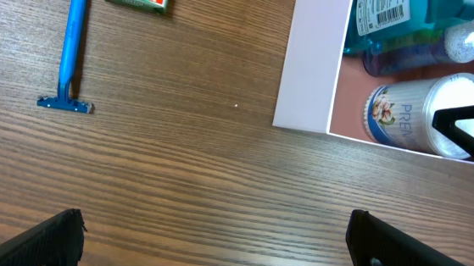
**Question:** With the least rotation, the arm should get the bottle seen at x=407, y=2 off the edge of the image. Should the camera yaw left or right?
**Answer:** Left

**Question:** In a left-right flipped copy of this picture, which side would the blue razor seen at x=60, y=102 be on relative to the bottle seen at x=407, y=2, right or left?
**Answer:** Right

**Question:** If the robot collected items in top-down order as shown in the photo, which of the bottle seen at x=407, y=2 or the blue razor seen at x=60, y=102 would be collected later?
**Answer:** The blue razor

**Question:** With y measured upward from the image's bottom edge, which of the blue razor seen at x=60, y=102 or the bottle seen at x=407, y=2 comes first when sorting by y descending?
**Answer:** The bottle

